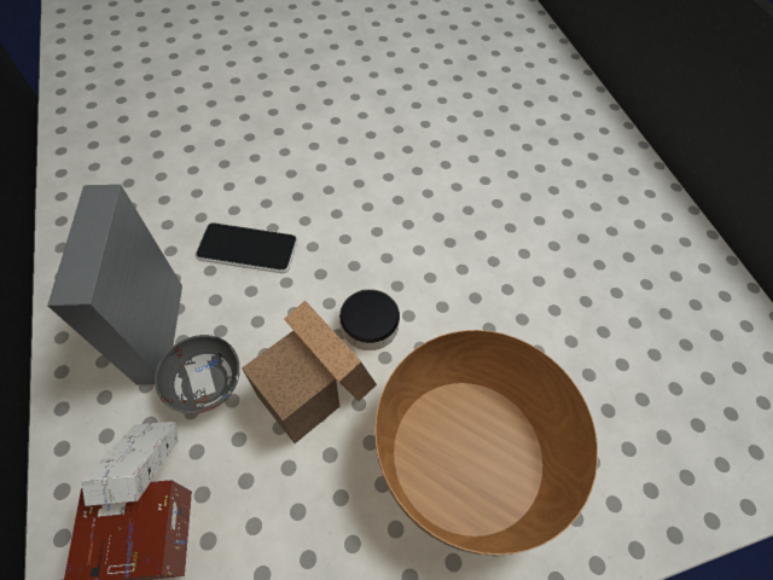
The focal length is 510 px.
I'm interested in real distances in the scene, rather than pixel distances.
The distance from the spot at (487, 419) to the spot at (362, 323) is 21 centimetres.
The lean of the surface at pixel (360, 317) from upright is 90 deg.
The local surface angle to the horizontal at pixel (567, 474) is 76 deg.
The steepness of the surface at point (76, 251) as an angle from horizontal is 0 deg.
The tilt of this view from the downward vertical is 30 deg.
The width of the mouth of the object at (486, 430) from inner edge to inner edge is 24 centimetres.
